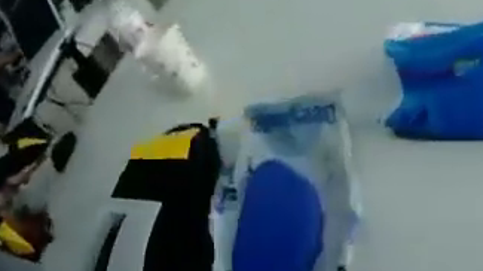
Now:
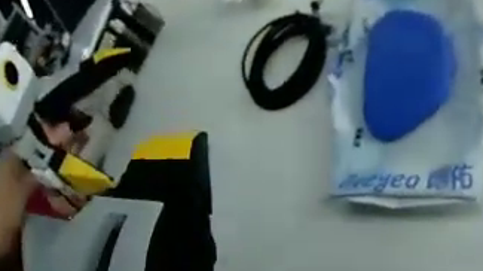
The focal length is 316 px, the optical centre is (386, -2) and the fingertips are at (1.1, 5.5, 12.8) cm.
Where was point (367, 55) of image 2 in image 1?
[244, 200]
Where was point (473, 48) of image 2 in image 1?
[340, 237]
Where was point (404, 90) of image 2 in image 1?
[271, 251]
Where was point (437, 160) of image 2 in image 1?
out of view
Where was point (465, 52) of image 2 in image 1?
[332, 238]
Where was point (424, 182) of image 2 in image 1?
out of view
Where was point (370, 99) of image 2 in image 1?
[240, 247]
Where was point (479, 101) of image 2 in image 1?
out of view
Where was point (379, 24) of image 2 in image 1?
[261, 169]
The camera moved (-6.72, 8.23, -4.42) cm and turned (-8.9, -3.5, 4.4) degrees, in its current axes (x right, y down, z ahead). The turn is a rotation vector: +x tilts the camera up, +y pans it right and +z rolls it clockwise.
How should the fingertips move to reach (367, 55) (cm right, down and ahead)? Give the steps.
Same point in image 1: (244, 200)
Lens distortion: too large to triangulate
Estimated depth ≈ 25.2 cm
Right of the camera = (x − centre x) × depth / focal length = (367 − 386) × 25.2 / 316 = -1.5 cm
Down from the camera = (y − centre y) × depth / focal length = (55 − (-2)) × 25.2 / 316 = 4.5 cm
From the fingertips = (right, down, depth) − fingertips = (-1.5, 4.5, 25.2) − (1.1, 5.5, 12.8) = (-2.6, -1.0, 12.4) cm
Is that point where the fingertips would close? no
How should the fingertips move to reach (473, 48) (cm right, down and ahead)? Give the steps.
Same point in image 1: (340, 237)
Lens distortion: too large to triangulate
Estimated depth ≈ 20.7 cm
Right of the camera ≈ 5.9 cm
Down from the camera ≈ 3.3 cm
From the fingertips = (right, down, depth) − fingertips = (5.9, 3.3, 20.7) − (1.1, 5.5, 12.8) = (4.8, -2.2, 7.9) cm
Is that point where the fingertips would close? no
